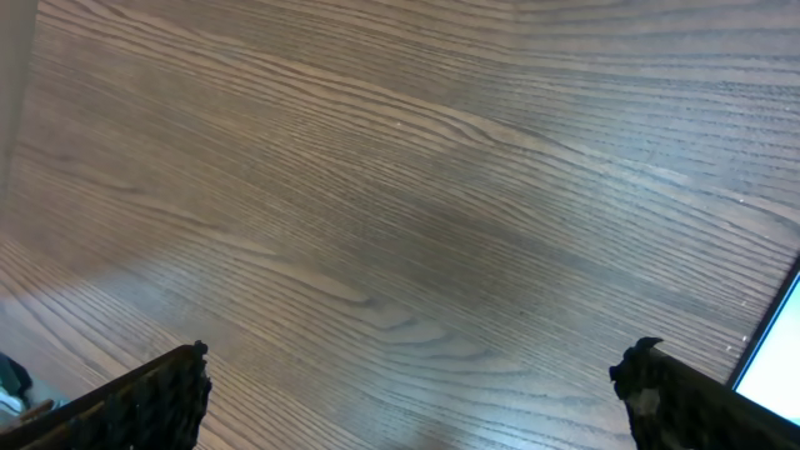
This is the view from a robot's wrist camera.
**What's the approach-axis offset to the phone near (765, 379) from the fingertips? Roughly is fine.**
12 centimeters.

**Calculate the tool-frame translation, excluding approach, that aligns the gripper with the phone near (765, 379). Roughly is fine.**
Right by 23 centimeters, then down by 13 centimeters.

